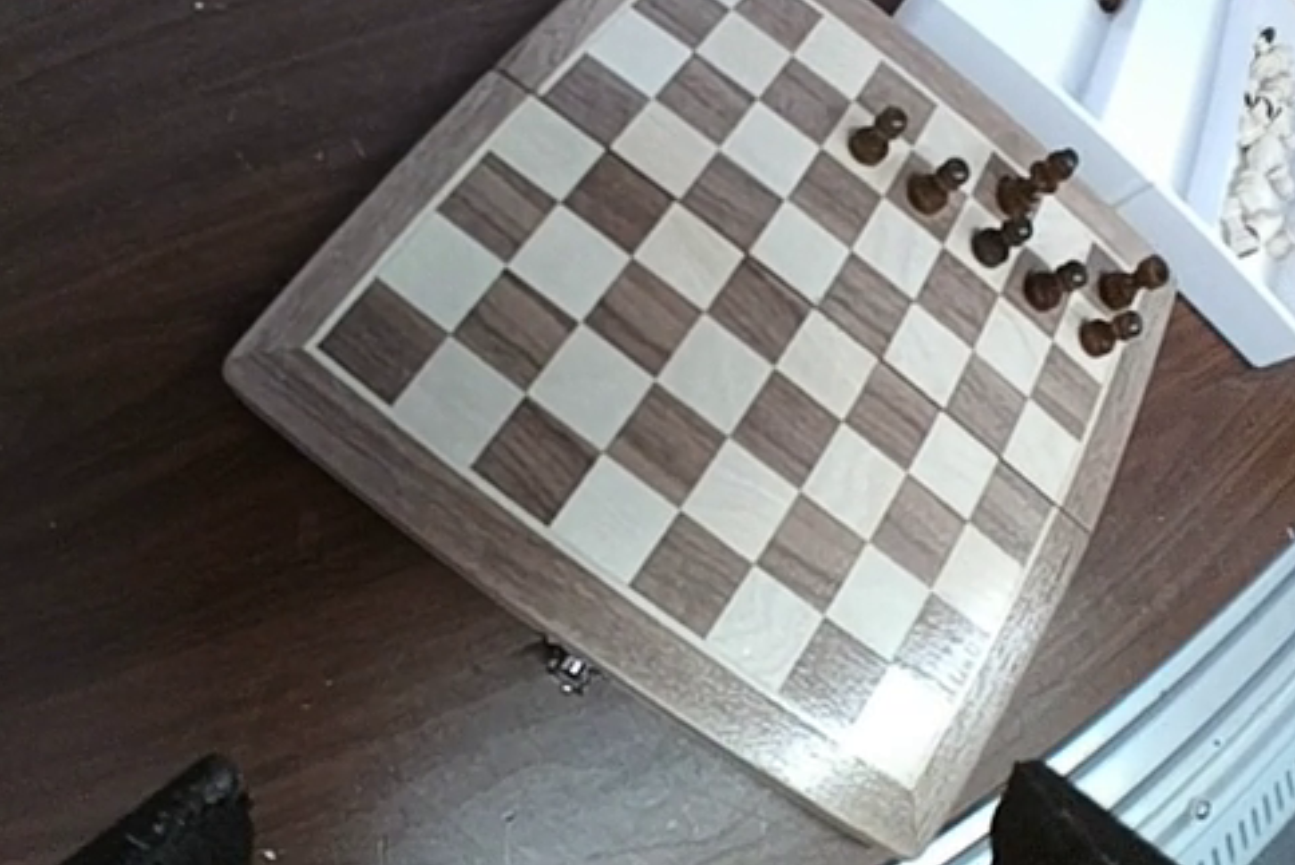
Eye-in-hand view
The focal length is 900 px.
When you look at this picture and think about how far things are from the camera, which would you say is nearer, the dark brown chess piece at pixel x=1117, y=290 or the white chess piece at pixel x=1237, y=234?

dark brown chess piece

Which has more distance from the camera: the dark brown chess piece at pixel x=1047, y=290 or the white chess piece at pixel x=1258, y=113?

white chess piece

